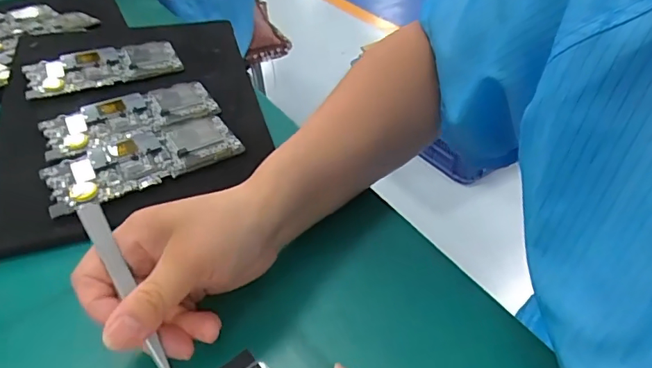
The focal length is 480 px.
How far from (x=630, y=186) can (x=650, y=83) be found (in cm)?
4.4

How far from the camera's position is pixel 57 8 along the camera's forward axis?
0.67 metres

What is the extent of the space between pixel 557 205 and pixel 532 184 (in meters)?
0.02

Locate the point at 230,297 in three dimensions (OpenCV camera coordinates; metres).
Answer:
(-0.060, 0.072, 0.306)

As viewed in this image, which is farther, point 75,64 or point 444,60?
point 75,64

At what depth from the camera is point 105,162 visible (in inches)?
15.85

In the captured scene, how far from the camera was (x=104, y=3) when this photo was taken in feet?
2.21

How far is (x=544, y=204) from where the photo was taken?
24.2 cm

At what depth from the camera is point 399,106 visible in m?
0.37

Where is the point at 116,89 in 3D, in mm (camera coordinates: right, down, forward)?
(-214, -96, 497)

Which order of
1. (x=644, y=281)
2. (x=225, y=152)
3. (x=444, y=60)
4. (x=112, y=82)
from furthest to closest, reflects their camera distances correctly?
(x=112, y=82), (x=225, y=152), (x=444, y=60), (x=644, y=281)

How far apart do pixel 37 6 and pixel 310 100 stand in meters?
1.26

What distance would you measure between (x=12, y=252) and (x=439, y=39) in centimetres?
34.8

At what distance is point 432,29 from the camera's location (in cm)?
37.1

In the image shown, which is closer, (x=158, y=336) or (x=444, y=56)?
(x=158, y=336)

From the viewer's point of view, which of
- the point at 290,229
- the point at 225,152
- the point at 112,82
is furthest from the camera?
the point at 112,82

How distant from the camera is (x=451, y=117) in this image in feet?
1.12

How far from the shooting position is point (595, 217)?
0.733 ft

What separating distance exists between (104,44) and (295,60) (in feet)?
4.05

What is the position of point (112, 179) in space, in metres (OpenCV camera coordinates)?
(-0.171, -0.003, 0.389)

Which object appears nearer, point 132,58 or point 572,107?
point 572,107

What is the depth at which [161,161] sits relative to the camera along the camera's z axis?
0.41 m

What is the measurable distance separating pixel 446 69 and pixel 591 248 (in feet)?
0.56
